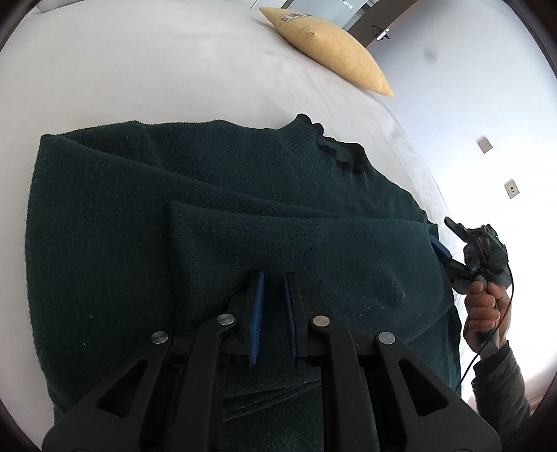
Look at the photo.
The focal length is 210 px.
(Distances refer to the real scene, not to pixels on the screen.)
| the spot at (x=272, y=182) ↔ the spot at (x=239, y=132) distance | 51 mm |
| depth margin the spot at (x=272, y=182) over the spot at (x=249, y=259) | 41 mm |
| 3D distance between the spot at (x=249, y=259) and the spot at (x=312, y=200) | 82 mm |
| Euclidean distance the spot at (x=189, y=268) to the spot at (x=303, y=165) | 136 mm |
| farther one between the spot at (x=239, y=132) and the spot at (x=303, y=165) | the spot at (x=303, y=165) |
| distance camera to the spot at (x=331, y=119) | 326 mm |
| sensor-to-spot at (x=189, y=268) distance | 102 mm |
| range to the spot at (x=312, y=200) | 176 mm |
